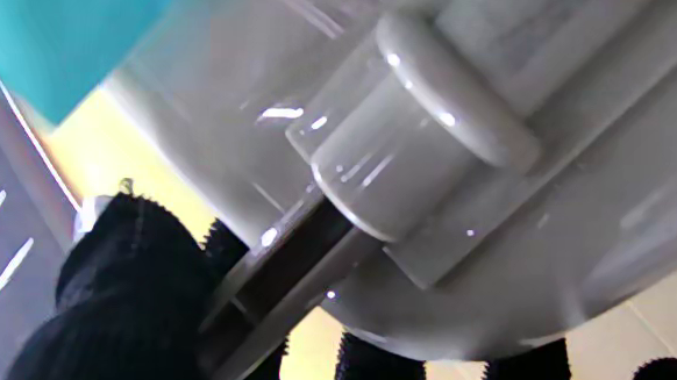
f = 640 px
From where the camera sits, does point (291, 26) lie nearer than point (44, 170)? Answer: Yes
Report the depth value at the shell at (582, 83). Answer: 6.9 cm
